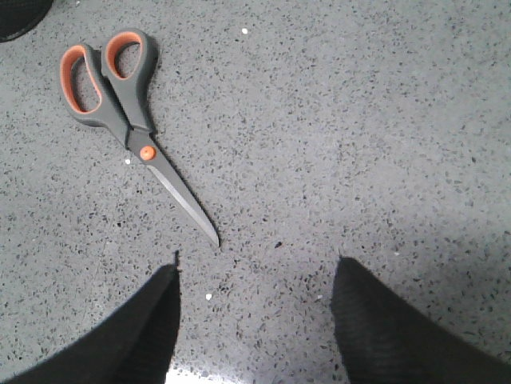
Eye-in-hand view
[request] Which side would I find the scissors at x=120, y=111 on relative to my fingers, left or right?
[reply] left
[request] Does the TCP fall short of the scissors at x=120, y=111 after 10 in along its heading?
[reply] No.
